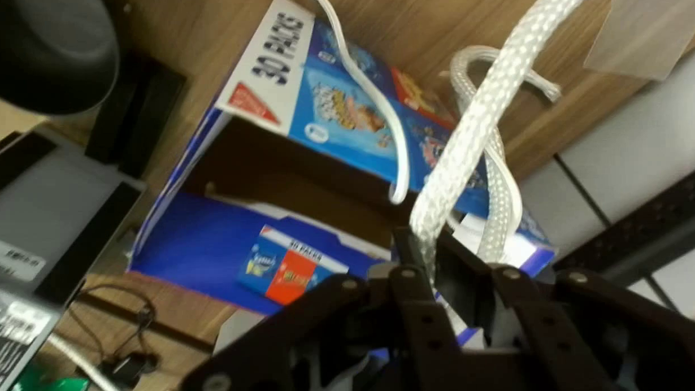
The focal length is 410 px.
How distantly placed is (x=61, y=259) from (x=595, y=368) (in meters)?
0.45

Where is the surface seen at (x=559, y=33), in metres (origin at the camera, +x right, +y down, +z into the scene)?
(0.211, -0.162, 0.414)

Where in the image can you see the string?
[484,107]

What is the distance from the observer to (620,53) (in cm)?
42.5

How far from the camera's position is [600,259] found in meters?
0.38

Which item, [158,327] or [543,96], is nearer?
[543,96]

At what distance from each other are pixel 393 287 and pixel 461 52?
0.36 meters

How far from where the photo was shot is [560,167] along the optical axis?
0.52 m

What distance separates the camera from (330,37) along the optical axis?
369 mm

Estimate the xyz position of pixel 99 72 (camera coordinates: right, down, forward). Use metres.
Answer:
(-0.252, -0.125, 0.425)

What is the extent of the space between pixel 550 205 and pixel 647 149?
0.11 meters

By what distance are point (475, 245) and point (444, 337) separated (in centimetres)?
24.3

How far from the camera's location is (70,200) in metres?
0.44

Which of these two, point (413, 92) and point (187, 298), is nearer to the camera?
point (413, 92)

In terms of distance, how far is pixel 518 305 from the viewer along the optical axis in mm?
102

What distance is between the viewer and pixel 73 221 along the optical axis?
1.410ft

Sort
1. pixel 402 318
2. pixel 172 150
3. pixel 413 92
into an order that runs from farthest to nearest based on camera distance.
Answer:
1. pixel 172 150
2. pixel 413 92
3. pixel 402 318

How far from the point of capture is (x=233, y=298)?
1.012ft
